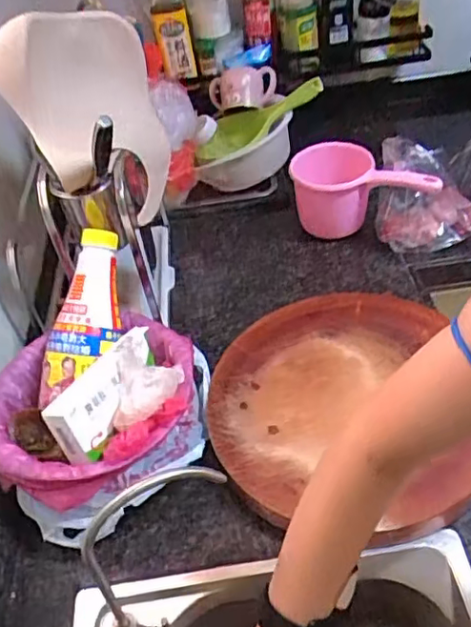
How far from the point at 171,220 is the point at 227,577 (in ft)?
2.23

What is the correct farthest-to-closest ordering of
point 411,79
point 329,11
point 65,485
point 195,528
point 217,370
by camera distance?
point 411,79 → point 329,11 → point 217,370 → point 195,528 → point 65,485

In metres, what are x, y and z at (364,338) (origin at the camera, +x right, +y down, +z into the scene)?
(0.174, 0.034, 0.774)

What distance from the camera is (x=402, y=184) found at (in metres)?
0.93

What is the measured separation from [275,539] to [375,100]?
3.471 ft

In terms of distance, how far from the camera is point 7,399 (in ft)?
2.20

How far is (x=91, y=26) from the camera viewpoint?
700 millimetres

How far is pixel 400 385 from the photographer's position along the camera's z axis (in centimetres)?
39.2

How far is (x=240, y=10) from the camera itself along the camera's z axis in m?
1.21

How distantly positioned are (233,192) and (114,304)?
0.50 meters

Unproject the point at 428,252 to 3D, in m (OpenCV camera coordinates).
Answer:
(0.320, -0.101, 0.955)

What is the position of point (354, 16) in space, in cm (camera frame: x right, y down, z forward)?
(22.9, -56.5, 114.8)

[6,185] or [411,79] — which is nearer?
[6,185]

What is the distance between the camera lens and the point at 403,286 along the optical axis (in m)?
0.90

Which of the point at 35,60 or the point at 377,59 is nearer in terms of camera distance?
the point at 35,60

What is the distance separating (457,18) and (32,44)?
33.38 inches

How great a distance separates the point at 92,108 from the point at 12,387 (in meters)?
0.43

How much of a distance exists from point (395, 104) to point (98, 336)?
99.3cm

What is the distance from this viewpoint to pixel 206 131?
3.527ft

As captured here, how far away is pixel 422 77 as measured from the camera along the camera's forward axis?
1354 millimetres

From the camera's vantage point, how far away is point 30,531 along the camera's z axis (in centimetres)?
64.9

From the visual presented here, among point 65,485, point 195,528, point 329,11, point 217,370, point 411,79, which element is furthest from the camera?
point 411,79

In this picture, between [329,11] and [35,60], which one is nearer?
[35,60]
